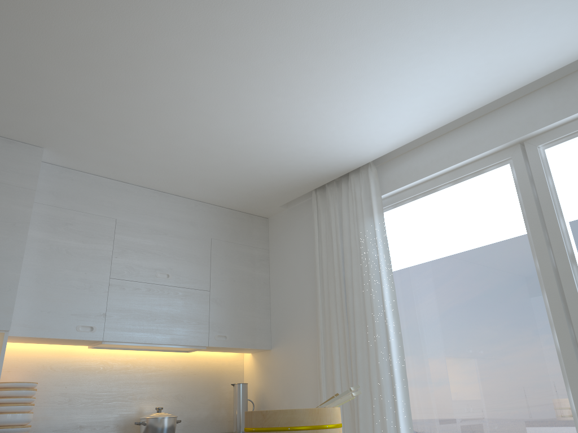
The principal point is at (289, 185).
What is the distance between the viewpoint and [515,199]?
290cm

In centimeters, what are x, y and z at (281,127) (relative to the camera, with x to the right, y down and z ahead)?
(-5, -36, 312)

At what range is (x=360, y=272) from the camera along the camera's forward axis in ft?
11.4

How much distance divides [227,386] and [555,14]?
354 centimetres

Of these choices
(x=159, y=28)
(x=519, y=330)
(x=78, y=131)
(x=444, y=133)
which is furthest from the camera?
(x=444, y=133)

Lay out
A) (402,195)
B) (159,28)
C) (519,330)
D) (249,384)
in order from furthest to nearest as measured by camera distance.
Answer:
(249,384) > (402,195) > (519,330) > (159,28)

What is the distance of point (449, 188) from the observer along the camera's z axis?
3267 mm

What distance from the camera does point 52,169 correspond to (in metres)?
3.43

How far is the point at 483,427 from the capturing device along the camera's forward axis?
273 cm

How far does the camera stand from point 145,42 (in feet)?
7.78

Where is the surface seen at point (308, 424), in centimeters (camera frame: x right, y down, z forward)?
(7, 85, 178)

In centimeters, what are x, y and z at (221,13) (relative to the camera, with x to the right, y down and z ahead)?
(-30, -76, 222)

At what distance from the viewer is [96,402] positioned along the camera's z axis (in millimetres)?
3471

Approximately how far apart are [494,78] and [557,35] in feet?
1.25

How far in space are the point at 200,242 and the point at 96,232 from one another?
837 millimetres

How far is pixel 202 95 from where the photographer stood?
2.78 metres

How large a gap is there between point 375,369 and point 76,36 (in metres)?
2.54

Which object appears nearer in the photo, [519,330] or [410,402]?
[519,330]

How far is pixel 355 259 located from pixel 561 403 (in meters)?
1.48

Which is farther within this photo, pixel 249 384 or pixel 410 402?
pixel 249 384

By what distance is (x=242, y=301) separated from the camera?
408cm

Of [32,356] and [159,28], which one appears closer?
[159,28]

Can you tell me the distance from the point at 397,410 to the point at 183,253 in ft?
6.24
